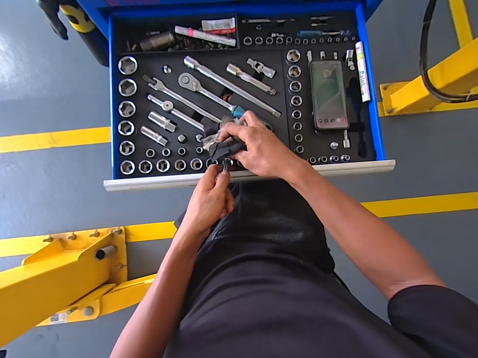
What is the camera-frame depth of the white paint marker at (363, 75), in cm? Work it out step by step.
Edge pixels: (358, 41), (366, 101)
Real span parallel to the image plane ≈ 13.7 cm
Span in pixels = √((366 - 358)² + (101 - 41)²) = 61 px
Focal length ≈ 210 px
Distance = focal length × real span / span in pixels = 210 × 13.7 / 61 = 47.2 cm
